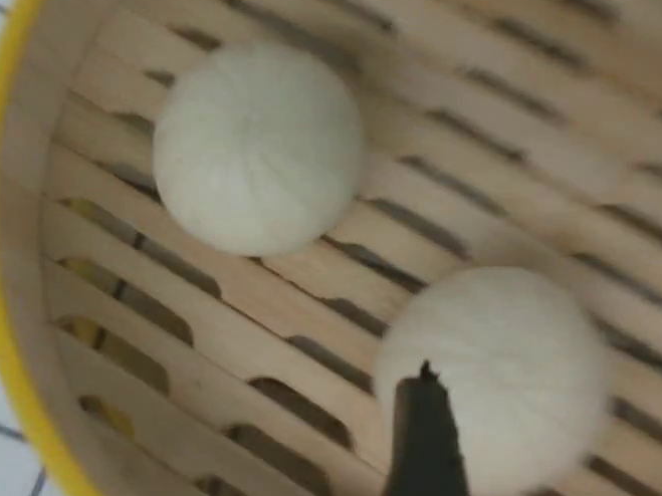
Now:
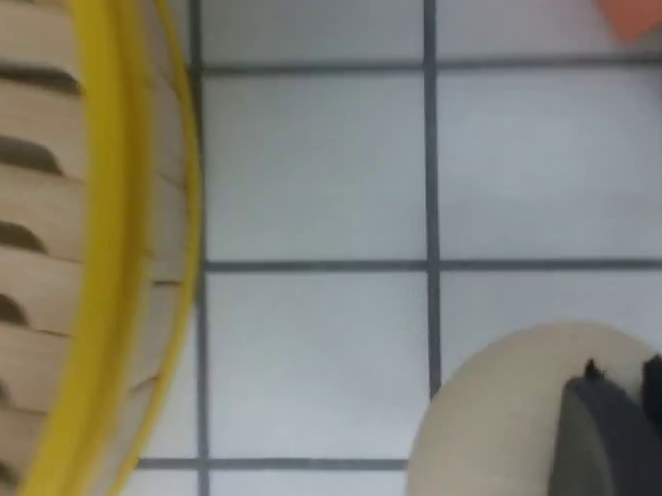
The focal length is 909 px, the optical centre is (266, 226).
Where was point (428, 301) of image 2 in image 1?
out of view
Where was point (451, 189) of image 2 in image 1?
out of view
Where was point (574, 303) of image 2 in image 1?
out of view
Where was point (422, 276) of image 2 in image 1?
out of view
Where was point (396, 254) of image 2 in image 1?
out of view
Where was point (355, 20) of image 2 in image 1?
out of view
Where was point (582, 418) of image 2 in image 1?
on the gripper
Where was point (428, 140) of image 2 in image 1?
out of view
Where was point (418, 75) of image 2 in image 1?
out of view
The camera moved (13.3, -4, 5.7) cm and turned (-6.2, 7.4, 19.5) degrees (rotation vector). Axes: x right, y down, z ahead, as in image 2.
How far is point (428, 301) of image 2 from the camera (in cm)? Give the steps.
Same point in image 1: out of view, so can't triangulate
Depth ~ 18.1 cm
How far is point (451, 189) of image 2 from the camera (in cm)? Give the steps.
Same point in image 1: out of view, so can't triangulate
Depth ~ 18.0 cm
